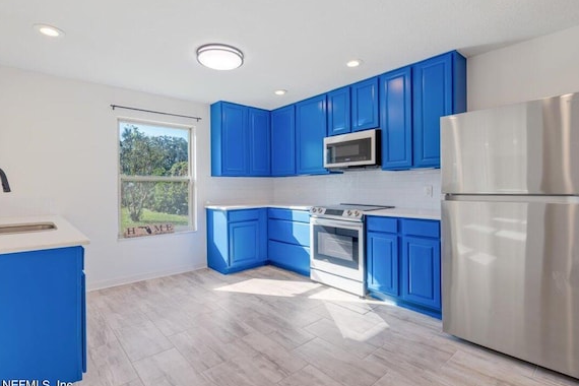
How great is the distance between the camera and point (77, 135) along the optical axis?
3319mm

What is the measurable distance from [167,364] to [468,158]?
2569 millimetres

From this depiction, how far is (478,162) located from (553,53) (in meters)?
1.30

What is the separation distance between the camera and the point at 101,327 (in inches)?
98.8

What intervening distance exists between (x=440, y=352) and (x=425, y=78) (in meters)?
2.39

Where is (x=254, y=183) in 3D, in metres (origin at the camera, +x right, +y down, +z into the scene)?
(-0.59, -0.17, 4.97)

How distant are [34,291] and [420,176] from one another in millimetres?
3390

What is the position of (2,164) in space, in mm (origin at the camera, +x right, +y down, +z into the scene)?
(-2867, -291, 2900)

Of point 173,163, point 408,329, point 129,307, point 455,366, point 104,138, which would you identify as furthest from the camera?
point 173,163

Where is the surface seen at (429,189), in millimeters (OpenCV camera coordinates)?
(1512, -41, 3217)

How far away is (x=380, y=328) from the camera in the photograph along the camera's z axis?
2.48m

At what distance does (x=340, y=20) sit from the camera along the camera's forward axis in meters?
2.20

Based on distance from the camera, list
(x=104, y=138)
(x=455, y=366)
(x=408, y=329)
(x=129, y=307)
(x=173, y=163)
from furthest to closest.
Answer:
(x=173, y=163) → (x=104, y=138) → (x=129, y=307) → (x=408, y=329) → (x=455, y=366)

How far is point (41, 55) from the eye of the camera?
268 centimetres

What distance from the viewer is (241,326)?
2.52m

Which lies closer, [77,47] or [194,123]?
[77,47]

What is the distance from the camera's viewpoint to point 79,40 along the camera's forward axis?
7.87 ft

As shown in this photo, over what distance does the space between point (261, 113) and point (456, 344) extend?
3.84 m

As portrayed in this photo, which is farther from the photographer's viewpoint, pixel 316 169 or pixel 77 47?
pixel 316 169

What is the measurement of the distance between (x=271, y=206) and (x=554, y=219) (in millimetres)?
3077

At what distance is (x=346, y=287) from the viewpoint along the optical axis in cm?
327

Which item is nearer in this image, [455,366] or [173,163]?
[455,366]

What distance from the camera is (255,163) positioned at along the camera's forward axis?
4.62 metres
